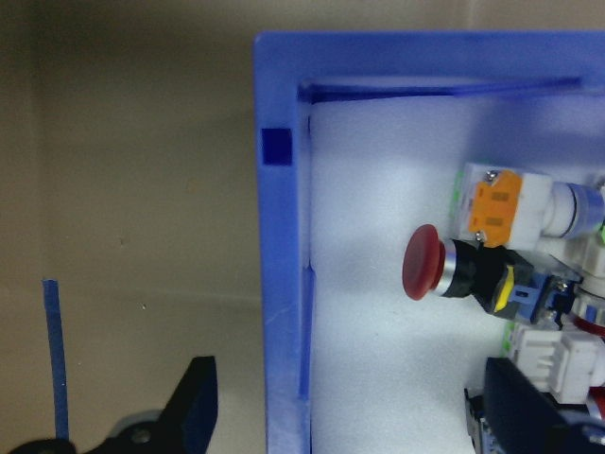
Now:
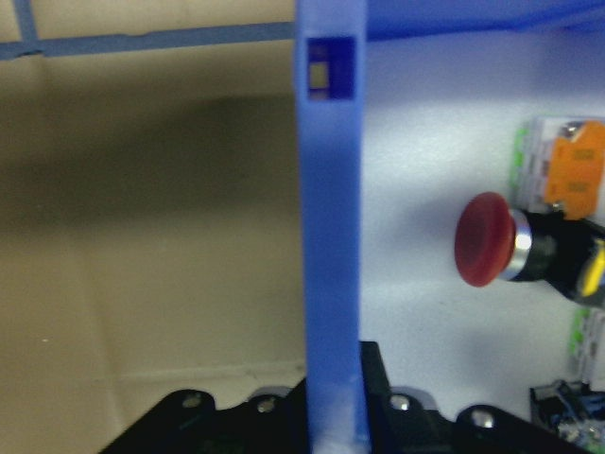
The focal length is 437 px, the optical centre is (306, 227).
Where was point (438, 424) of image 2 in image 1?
on the gripper
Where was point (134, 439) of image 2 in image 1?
on the gripper
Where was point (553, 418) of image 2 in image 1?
moved
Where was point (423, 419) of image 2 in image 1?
on the gripper
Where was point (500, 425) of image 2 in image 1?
on the gripper
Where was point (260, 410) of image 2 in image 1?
on the gripper
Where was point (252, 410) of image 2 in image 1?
on the gripper
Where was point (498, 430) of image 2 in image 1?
on the gripper
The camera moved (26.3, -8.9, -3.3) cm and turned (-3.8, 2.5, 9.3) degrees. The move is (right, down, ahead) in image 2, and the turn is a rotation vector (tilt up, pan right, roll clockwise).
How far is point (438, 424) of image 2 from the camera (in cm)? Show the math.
In image 1: it moves with the camera, so can't triangulate
Depth by eye: about 10.5 cm
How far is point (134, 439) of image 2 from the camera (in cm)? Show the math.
In image 1: it moves with the camera, so can't triangulate
Depth by eye: about 9.9 cm
